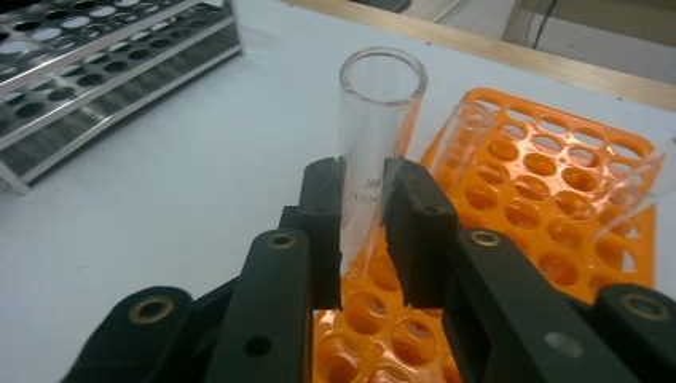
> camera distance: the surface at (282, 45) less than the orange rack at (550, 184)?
No
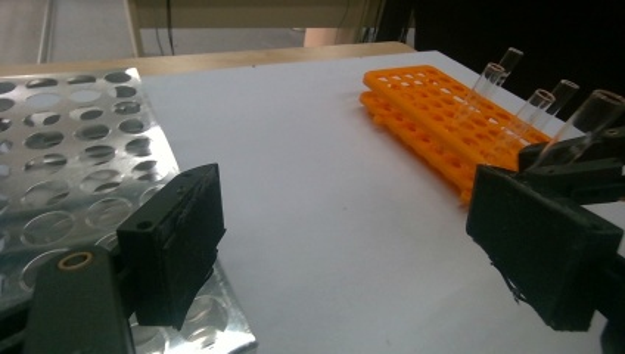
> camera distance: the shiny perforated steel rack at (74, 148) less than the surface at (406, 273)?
Yes
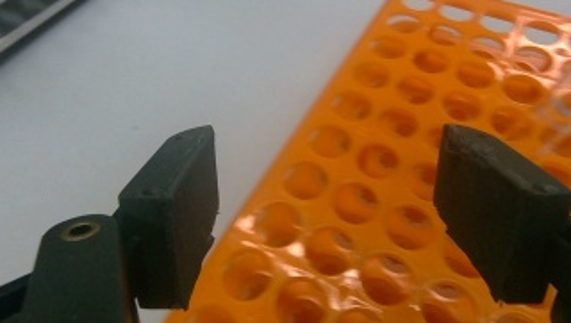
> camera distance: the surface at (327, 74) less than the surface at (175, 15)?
Yes
